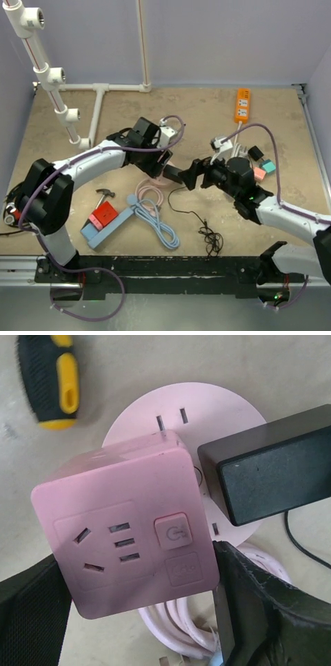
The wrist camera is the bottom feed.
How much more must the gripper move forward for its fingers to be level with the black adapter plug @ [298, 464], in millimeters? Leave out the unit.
11
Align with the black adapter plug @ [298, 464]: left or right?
right
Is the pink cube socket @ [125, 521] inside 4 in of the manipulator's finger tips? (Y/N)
Y
